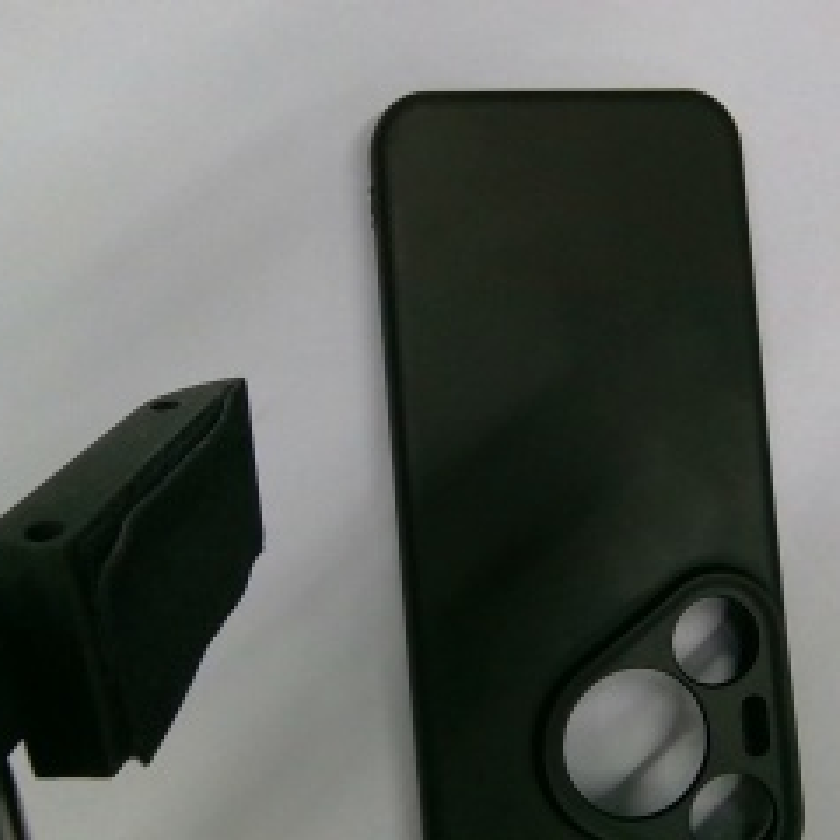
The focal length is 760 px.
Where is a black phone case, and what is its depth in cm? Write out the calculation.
Pixel: (561, 208)
Opposite edges: (396, 482), (769, 453)
Apparent size = sqrt((769 - 396)**2 + (482 - 453)**2) = 374 px
Physical size ~ 7.8 cm
Distance = focal length * physical size / apparent size = 760 * 7.8 / 374 = 15.9 cm
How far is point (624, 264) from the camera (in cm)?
15.7
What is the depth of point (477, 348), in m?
0.152
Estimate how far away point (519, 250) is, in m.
0.154
